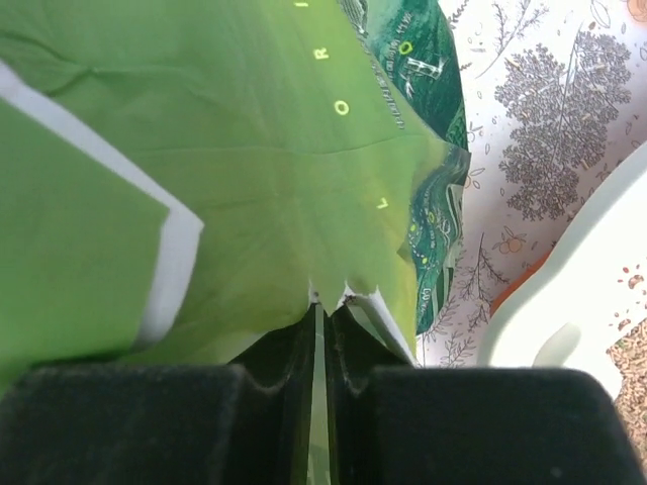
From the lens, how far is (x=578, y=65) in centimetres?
27.1

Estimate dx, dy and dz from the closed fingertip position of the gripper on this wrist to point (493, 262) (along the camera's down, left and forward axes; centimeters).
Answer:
(-0.8, -12.9, 14.8)

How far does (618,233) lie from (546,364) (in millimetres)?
68

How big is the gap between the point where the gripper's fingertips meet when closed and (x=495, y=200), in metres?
0.20

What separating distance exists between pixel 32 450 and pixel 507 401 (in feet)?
0.12

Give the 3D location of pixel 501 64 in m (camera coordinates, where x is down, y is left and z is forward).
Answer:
(-0.128, -0.124, 0.275)

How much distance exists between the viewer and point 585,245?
0.601 feet

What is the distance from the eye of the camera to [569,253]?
0.613 ft

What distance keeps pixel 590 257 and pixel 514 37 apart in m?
0.17

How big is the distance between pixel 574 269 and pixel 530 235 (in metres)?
0.11

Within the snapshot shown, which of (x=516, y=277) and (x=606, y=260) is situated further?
(x=516, y=277)

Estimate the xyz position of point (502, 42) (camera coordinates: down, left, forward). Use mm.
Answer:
(-141, -124, 272)

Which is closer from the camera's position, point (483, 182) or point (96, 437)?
point (96, 437)

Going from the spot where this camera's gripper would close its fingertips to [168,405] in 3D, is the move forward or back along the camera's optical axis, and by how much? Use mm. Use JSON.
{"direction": "back", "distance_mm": 116}

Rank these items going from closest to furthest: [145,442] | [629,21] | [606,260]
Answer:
1. [145,442]
2. [606,260]
3. [629,21]

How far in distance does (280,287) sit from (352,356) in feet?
0.07

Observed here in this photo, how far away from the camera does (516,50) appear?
272 millimetres

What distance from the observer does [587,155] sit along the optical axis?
0.918ft

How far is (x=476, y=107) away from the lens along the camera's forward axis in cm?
28.0

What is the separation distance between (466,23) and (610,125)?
12.4cm

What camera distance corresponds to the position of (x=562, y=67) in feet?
0.89

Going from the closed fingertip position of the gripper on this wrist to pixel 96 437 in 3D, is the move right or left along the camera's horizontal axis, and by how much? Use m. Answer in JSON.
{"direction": "left", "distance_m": 0.017}

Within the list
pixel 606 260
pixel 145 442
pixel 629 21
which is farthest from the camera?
pixel 629 21

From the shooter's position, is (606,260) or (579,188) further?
(579,188)

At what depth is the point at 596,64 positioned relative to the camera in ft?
0.89

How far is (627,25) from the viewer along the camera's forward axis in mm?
265

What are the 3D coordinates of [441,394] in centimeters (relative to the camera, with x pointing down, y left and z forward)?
(1.2, -1.0, 3.3)
